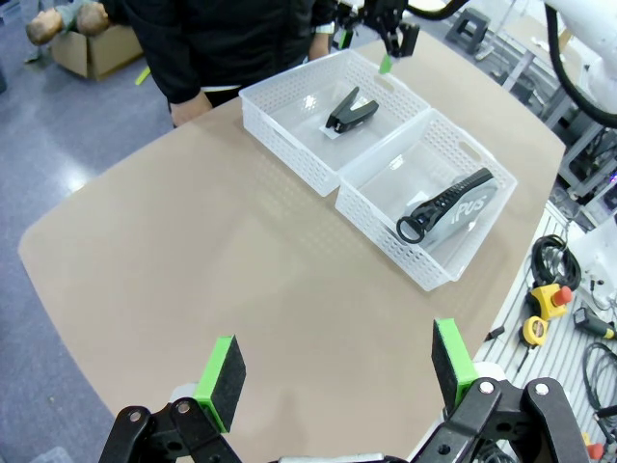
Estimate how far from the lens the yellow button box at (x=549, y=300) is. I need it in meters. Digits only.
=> 0.644
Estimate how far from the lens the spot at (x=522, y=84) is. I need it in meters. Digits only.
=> 2.098
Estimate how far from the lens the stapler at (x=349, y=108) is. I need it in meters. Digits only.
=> 0.614
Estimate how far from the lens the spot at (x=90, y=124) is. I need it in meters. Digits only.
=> 1.647
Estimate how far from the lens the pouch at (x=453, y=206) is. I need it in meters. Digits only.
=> 0.478
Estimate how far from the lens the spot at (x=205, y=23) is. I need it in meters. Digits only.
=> 0.538
